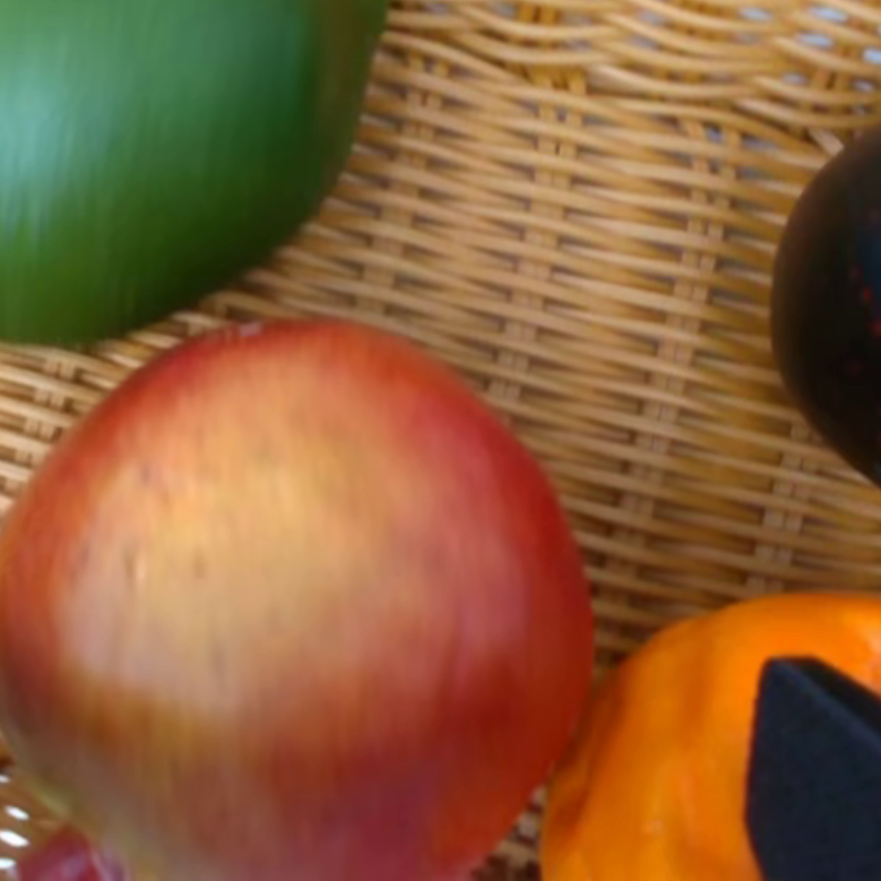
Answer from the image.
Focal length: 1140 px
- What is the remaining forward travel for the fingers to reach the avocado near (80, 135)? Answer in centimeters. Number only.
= 5.6
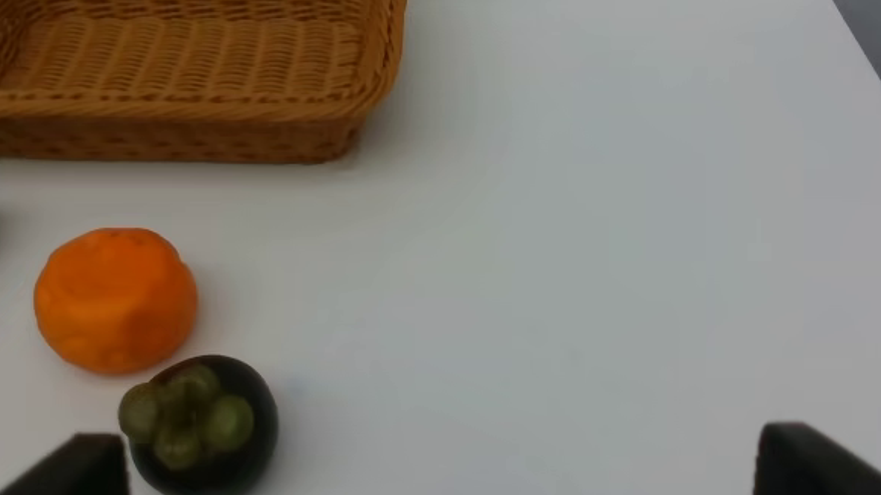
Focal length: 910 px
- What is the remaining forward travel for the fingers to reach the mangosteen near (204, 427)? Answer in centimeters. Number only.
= 22.0
